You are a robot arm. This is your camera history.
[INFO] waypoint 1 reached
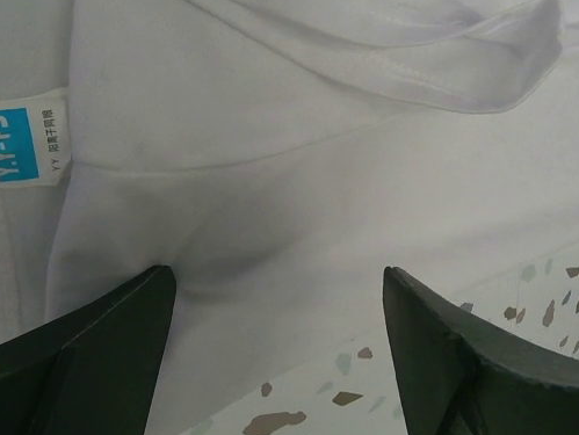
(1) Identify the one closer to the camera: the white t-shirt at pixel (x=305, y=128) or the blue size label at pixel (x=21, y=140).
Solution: the blue size label
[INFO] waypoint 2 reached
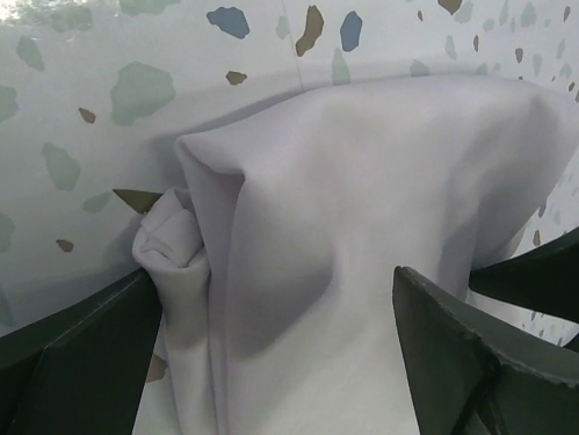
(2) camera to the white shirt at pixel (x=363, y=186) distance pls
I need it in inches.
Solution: 6.9 inches
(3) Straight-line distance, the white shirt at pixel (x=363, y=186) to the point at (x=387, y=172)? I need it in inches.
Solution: 0.6 inches
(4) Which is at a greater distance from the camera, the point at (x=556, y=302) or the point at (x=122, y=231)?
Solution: the point at (x=556, y=302)
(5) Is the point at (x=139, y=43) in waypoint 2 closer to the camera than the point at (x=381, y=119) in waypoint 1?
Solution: yes
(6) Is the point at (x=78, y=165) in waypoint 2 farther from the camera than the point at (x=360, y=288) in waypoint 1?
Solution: no
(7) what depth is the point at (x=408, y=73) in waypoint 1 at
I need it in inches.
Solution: 6.8 inches
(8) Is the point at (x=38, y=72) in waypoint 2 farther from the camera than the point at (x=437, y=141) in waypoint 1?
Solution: no
